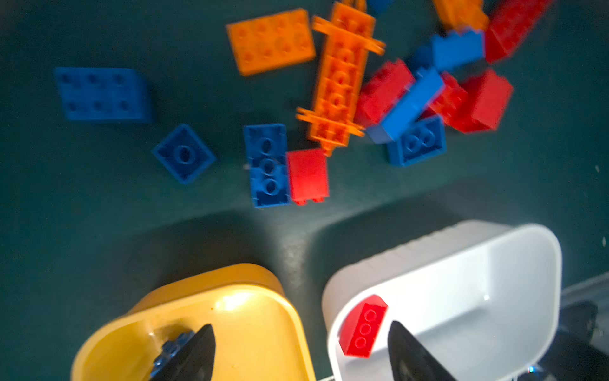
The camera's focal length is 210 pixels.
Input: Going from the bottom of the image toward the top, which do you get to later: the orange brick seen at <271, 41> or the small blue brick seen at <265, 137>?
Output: The orange brick
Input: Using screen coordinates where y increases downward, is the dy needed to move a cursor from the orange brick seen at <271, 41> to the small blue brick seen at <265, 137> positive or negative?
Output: Positive
